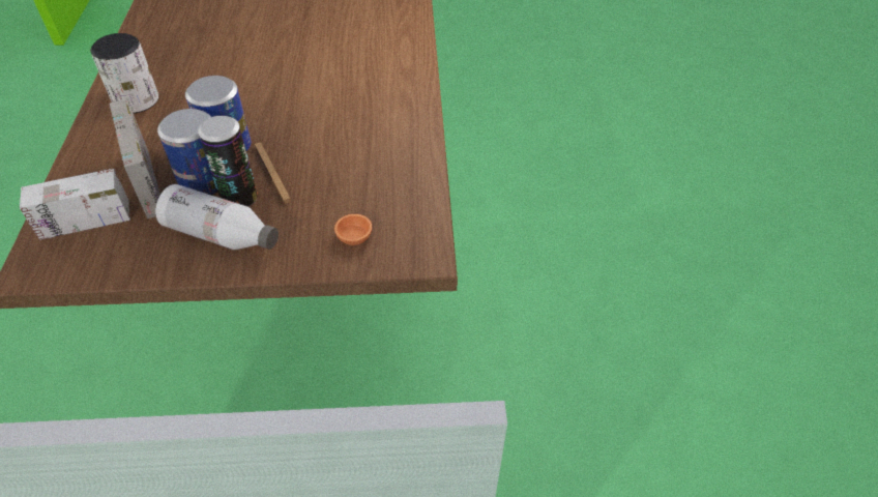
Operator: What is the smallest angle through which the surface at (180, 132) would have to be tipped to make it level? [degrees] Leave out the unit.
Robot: 0
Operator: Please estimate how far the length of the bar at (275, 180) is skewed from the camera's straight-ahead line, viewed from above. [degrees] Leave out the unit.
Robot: 27
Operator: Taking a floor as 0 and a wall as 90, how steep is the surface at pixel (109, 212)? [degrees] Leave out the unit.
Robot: 90
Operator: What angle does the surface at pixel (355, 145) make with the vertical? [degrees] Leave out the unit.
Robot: 90
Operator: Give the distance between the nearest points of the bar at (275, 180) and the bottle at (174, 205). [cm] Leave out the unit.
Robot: 6.2
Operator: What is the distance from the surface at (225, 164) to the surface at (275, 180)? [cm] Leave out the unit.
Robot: 11.1
